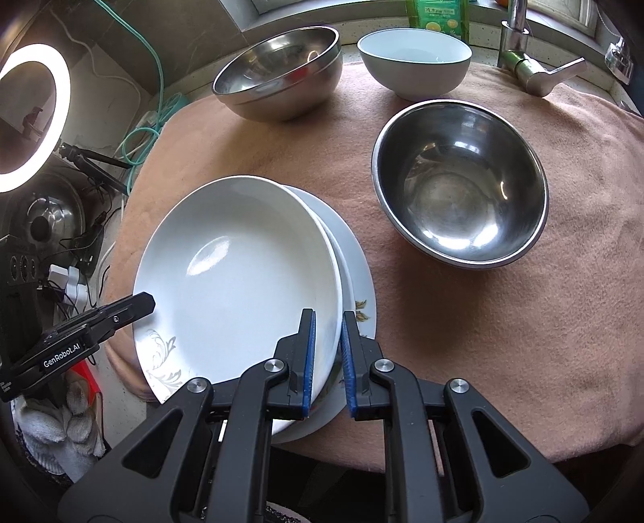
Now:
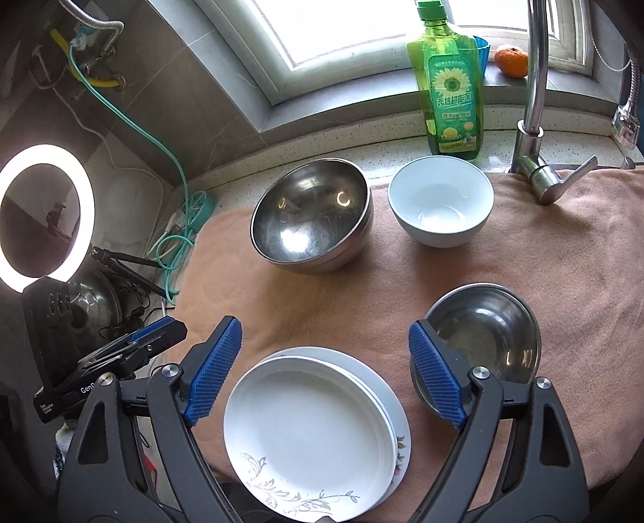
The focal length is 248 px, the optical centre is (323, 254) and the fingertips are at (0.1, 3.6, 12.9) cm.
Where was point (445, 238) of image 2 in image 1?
[416, 70]
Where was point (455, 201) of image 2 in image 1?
[431, 58]
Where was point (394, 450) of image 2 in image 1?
[340, 299]
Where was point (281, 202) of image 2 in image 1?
[250, 58]
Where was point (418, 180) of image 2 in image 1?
[392, 44]
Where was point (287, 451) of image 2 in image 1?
[203, 328]
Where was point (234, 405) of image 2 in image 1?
[151, 258]
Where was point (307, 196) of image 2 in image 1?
[277, 58]
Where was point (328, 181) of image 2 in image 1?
[300, 45]
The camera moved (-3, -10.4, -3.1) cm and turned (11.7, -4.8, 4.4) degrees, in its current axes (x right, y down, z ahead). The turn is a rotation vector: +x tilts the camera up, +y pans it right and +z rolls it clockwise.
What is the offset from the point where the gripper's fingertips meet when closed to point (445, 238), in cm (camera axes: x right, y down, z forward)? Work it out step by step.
Match in image 1: (416, 70)
Lens distortion: too large to triangulate
Estimated depth ≈ 19.7 cm
Right of the camera ≈ 10.7 cm
Down from the camera ≈ -1.4 cm
From the fingertips = (right, down, depth) - fingertips = (10.7, -1.4, 19.7) - (0.1, 3.6, 12.9) = (10.6, -5.0, 6.8) cm
Between the fingers? no
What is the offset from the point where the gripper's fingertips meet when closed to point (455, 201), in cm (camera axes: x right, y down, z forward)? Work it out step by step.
Match in image 1: (431, 58)
Lens distortion: too large to triangulate
Estimated depth ≈ 23.9 cm
Right of the camera ≈ 14.5 cm
Down from the camera ≈ -5.8 cm
From the fingertips = (right, down, depth) - fingertips = (14.5, -5.8, 23.9) - (0.1, 3.6, 12.9) = (14.4, -9.4, 11.0) cm
Between the fingers? no
